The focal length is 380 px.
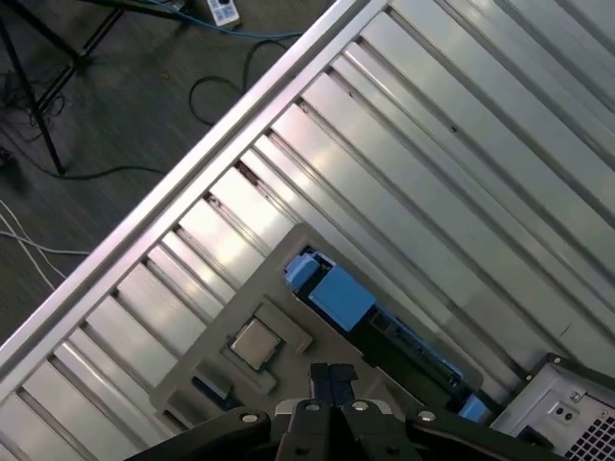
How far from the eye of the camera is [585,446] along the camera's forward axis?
0.883 ft

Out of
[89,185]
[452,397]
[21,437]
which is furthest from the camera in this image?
[89,185]

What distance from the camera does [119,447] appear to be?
334mm

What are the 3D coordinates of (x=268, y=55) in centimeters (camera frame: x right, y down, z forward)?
(-11.6, -56.9, 120.2)

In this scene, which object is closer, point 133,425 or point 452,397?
point 452,397

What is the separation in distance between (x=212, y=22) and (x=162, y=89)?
263 mm

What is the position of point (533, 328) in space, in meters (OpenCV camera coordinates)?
(0.208, 0.086, 0.344)

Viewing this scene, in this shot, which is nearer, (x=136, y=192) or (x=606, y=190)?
(x=606, y=190)

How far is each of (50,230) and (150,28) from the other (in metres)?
0.707

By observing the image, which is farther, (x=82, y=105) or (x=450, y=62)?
(x=82, y=105)

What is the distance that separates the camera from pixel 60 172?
117.8 cm

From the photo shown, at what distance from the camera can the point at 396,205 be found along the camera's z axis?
346 mm

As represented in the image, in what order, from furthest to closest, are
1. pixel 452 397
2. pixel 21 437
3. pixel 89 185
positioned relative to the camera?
pixel 89 185 → pixel 21 437 → pixel 452 397

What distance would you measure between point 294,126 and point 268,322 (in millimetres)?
176

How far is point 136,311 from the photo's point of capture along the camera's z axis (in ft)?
1.121

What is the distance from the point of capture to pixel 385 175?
13.67 inches

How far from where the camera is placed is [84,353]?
33.8cm

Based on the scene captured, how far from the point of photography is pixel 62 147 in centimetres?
118.1

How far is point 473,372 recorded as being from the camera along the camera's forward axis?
1.097ft

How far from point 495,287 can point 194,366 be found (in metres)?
0.274

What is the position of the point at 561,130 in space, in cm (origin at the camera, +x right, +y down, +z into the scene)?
(23.8, -9.7, 35.0)

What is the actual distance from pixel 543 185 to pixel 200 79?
1.102 meters

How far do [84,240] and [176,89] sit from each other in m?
0.552
